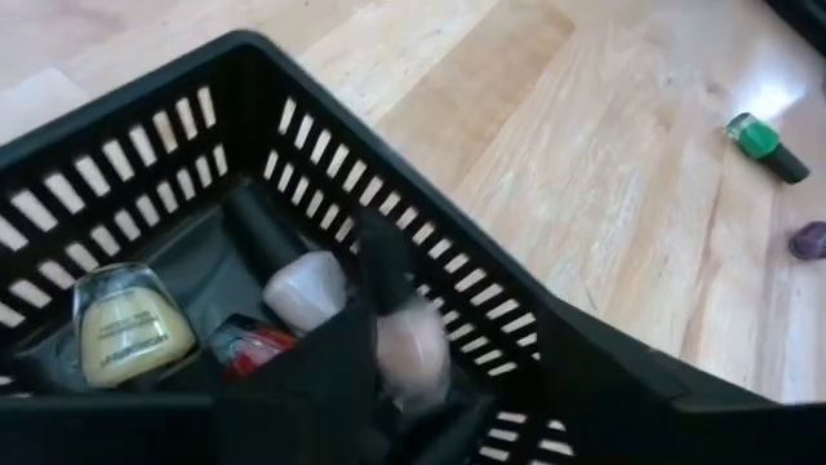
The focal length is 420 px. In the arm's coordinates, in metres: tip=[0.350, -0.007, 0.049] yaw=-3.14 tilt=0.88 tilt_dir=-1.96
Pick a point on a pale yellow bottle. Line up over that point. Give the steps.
Pale yellow bottle: pixel (136, 337)
Spot straight below the gripper: (433, 320)
Error right in the picture ≈ -0.074 m
Error up in the picture ≈ -0.008 m
Picture right, in the arm's axes = (cos(yaw), sin(yaw)) = (cos(-3.14), sin(-3.14)) = (-1.000, -0.002)
Picture up, in the arm's axes = (-sin(yaw), cos(yaw)) = (0.002, -1.000)
Move = error right × picture right + error up × picture up = -0.074 × (-1.000, -0.002) + (-0.008) × (0.002, -1.000) = (0.074, 0.008) m
Goal = tip + move = (0.350, -0.007) + (0.074, 0.008) = (0.424, 0.001) m
Distance to move = √(0.074² + 0.008²) = 0.074 m
Lined up already (within 0.02 m)? 0.074 ≥ 0.02, so no
